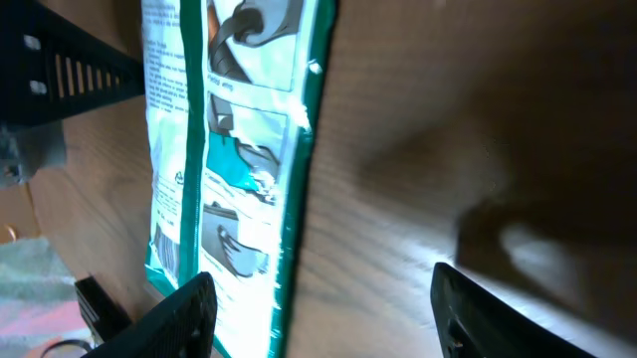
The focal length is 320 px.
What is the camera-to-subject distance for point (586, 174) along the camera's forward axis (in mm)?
76

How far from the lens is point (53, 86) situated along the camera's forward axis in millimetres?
163

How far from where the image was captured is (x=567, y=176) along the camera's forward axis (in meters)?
0.08

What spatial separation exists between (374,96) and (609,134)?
0.202ft

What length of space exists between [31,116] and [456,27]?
7.43 inches

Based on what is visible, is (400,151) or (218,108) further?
(218,108)

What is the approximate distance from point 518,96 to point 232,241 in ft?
0.46

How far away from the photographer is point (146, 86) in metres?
0.20

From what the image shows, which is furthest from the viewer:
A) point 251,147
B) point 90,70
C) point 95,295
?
point 95,295

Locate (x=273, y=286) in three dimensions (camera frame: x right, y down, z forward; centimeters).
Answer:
(-2.1, 5.5, 16.2)

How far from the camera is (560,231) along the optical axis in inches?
3.24

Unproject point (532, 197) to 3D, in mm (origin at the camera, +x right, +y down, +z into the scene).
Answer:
(58, 5, 85)

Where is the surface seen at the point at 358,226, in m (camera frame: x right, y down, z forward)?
(0.017, 0.019, 0.125)

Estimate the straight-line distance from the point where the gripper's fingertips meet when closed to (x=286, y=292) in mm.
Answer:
72

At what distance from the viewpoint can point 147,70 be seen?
0.19 metres

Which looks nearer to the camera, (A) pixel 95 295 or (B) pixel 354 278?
(B) pixel 354 278

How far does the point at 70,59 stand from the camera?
0.566 feet

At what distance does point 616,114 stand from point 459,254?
0.05 metres

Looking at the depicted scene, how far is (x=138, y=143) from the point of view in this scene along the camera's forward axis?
0.804 ft

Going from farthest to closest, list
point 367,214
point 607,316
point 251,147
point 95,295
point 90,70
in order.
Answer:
point 95,295
point 90,70
point 251,147
point 367,214
point 607,316

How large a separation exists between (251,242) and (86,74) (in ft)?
0.44

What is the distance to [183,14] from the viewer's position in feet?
0.52

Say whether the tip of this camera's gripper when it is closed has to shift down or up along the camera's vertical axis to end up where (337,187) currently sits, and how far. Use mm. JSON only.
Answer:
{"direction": "up", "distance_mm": 31}

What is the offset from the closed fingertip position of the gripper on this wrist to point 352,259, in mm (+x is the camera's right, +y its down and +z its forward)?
(15, -2, 35)

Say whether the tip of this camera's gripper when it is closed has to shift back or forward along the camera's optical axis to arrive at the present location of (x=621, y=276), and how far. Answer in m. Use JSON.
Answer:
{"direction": "back", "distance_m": 0.019}

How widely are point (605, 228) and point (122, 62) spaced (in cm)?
23.0

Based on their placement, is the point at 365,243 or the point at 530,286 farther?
the point at 365,243
